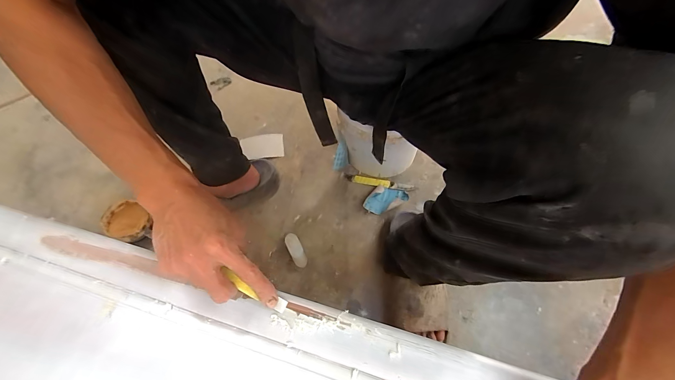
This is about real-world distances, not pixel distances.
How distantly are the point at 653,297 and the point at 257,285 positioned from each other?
0.318m

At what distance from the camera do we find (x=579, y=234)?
0.525 feet

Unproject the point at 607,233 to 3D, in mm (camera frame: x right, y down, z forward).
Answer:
(136, 22, 152)

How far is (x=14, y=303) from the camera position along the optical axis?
0.351 m

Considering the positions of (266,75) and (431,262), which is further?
(266,75)

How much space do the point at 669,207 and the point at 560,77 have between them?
84 mm

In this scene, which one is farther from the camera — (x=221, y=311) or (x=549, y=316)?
(x=549, y=316)

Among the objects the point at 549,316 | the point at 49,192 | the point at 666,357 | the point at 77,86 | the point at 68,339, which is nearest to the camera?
the point at 666,357

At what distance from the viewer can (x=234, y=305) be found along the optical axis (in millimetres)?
341

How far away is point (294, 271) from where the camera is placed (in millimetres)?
593

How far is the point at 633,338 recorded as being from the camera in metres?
0.207

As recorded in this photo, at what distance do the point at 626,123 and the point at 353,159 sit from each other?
1.788 feet

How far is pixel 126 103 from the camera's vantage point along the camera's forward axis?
30.5 centimetres

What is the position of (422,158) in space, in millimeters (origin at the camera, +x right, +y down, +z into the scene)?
(201, -75, 708)

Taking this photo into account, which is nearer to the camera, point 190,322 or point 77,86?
point 77,86

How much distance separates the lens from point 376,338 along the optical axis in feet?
1.037

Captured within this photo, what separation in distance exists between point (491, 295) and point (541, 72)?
1.572 feet

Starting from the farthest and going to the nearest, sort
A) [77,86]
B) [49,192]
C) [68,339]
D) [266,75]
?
[49,192] > [266,75] > [68,339] > [77,86]

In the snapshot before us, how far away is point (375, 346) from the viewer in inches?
12.29

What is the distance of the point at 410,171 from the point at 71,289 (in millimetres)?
613

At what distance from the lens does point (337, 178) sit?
696 mm

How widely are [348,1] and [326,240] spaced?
457 mm

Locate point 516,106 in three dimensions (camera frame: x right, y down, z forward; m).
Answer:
(0.111, -0.051, 0.185)
